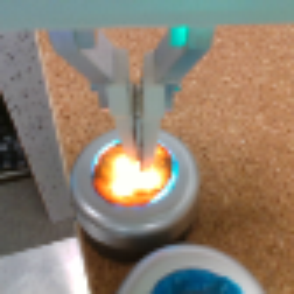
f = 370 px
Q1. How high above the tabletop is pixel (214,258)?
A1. 38 mm

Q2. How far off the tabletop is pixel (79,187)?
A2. 36 mm

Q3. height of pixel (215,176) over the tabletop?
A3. 0 mm

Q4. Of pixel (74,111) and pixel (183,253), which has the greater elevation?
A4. pixel (183,253)

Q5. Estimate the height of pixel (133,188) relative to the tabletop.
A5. 41 mm

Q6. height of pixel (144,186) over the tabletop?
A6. 41 mm

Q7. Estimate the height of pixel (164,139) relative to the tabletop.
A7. 40 mm

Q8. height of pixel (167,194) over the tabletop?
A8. 39 mm

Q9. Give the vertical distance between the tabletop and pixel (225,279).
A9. 43 mm

